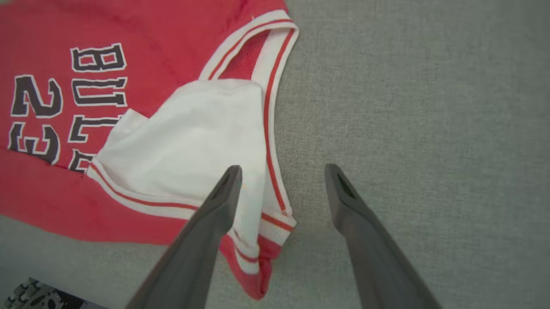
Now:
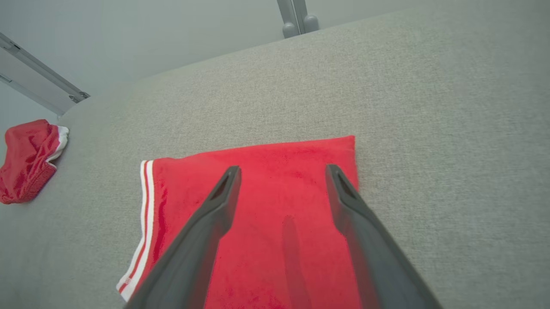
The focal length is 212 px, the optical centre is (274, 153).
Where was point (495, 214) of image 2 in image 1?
[380, 157]
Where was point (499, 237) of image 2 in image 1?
[374, 181]
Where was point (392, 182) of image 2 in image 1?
[284, 108]
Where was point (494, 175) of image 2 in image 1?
[397, 113]
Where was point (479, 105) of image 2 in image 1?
[420, 18]
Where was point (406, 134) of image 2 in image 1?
[318, 47]
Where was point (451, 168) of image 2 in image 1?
[353, 99]
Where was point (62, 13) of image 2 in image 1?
out of view
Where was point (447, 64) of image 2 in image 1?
out of view
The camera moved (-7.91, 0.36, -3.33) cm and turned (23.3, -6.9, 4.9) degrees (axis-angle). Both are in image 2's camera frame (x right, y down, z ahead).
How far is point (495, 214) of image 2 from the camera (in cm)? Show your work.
Match in image 1: (380, 157)
Lens distortion: too large to triangulate
Depth ≈ 15.5 cm
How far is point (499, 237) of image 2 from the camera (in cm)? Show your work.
Match in image 1: (374, 181)
Lens distortion: too large to triangulate
Depth ≈ 14.8 cm
